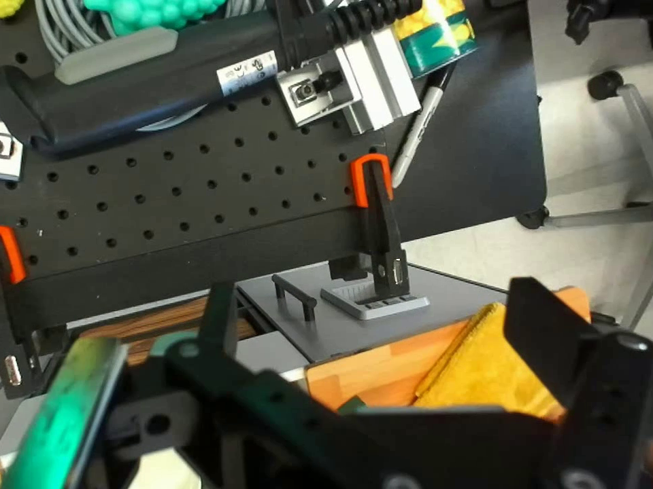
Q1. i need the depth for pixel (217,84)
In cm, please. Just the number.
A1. 30.2

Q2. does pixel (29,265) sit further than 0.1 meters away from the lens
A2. yes

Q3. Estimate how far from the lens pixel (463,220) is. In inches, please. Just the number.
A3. 17.0

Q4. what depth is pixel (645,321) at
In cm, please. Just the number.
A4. 138.8

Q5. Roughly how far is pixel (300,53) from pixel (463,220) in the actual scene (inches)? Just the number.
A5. 8.0

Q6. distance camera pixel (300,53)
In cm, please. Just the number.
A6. 31.6

